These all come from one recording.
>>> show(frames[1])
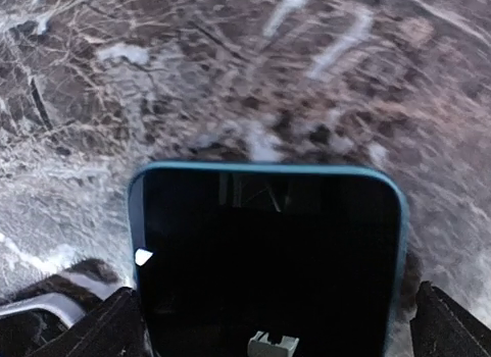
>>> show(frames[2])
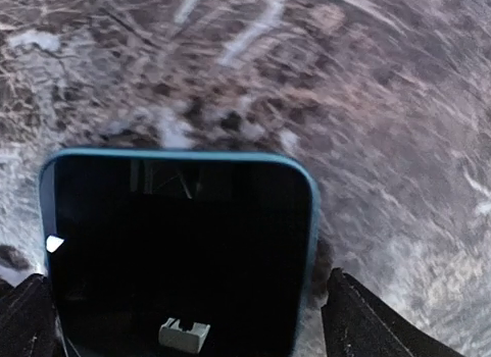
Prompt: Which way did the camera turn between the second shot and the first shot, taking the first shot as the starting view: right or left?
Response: Right.

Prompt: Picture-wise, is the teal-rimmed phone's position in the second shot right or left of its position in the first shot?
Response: Left.

